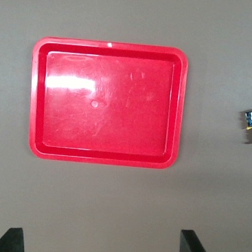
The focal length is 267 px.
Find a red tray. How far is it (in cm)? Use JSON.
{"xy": [106, 101], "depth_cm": 60.5}
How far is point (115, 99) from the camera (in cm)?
60.4
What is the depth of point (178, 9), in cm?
57.7
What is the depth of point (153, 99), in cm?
60.4
